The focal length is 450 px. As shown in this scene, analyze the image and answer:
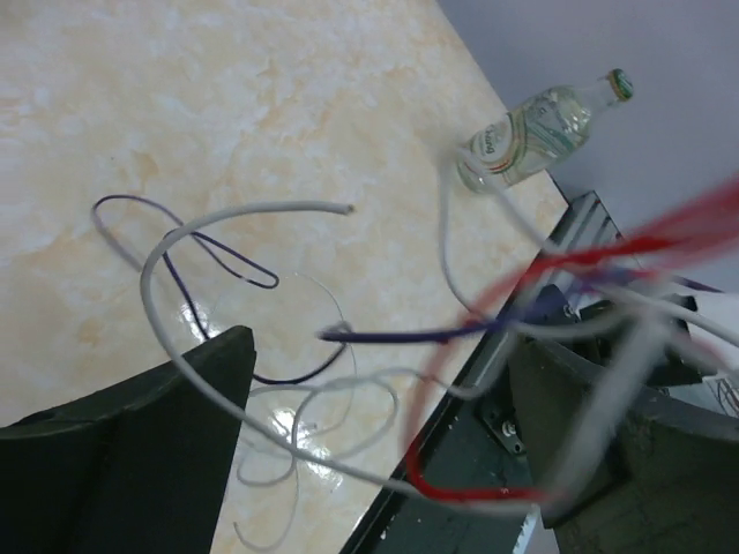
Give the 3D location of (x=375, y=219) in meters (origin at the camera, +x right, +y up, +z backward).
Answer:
(0.000, 0.050, -0.394)

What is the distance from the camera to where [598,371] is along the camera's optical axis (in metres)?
0.10

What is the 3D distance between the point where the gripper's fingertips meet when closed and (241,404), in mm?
47

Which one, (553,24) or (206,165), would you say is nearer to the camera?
(206,165)

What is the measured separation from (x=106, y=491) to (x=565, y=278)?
1.751ft

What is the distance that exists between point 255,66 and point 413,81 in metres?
0.18

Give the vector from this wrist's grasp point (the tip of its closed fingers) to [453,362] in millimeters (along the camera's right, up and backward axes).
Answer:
(69, -57, -255)

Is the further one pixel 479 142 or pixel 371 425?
pixel 479 142

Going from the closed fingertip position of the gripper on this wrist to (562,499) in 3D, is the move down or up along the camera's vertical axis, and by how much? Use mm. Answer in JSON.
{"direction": "down", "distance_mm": 31}

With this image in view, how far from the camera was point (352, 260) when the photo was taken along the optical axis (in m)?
0.37

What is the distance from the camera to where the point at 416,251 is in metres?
0.41

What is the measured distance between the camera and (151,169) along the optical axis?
293 millimetres

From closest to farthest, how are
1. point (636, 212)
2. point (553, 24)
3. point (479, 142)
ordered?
point (479, 142) → point (553, 24) → point (636, 212)

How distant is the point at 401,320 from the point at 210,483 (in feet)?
0.91

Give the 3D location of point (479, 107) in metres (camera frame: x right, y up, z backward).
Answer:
(0.125, 0.203, -0.538)

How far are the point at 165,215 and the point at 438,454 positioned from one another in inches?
10.70

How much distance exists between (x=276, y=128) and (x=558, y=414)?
32.0 cm

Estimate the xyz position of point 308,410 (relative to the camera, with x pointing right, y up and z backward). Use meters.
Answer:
(-0.046, -0.092, -0.313)

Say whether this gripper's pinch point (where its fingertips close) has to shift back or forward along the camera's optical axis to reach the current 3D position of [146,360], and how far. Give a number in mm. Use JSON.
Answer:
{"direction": "forward", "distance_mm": 113}

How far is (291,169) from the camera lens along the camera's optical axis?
35.7 centimetres

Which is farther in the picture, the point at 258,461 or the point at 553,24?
the point at 553,24

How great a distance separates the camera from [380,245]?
38.9cm

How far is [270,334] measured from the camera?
0.31 metres

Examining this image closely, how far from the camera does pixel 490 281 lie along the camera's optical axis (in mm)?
463

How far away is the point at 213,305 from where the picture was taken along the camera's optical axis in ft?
0.96

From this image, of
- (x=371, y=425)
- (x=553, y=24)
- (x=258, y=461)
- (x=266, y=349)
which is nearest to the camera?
(x=258, y=461)

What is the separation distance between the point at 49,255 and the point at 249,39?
23.2 cm
